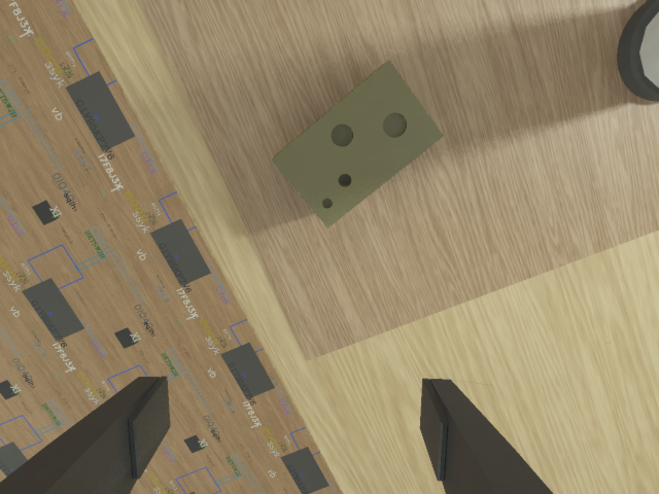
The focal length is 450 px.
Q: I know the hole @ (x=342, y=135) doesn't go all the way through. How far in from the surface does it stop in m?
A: About 0.010 m
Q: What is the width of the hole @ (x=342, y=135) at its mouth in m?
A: About 0.017 m
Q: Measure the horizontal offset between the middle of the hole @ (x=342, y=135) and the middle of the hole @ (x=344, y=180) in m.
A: About 0.034 m
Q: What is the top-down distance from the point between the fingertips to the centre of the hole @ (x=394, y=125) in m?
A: About 0.104 m
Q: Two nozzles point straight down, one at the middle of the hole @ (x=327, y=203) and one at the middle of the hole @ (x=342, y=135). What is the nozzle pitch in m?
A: About 0.054 m
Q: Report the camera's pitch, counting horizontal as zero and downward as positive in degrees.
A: About 73°
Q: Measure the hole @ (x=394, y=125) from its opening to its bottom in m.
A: About 0.007 m
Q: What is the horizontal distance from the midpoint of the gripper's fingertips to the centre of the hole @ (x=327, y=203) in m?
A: About 0.025 m
